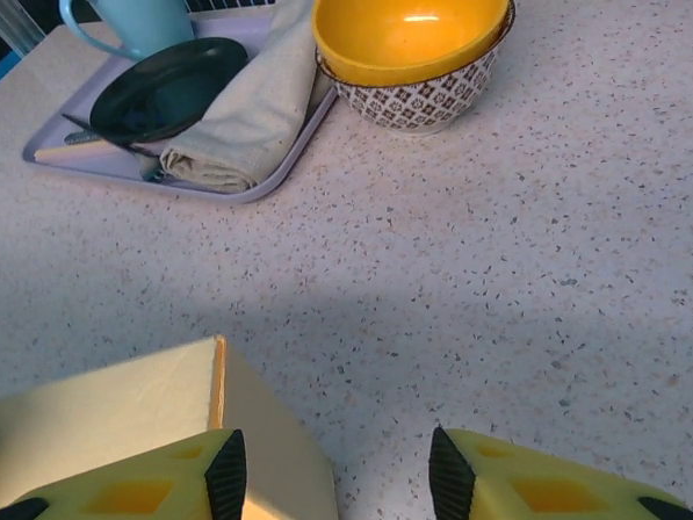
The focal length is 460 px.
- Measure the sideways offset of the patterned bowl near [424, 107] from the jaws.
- right 5.0 cm
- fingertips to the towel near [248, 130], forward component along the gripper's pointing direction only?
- around 26.7 cm
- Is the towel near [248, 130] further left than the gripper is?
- yes
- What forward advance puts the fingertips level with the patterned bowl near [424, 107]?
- around 20.6 cm
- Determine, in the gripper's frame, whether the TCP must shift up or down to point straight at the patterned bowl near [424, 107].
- up
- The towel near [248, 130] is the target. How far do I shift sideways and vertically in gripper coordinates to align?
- left 6.1 cm, up 2.7 cm
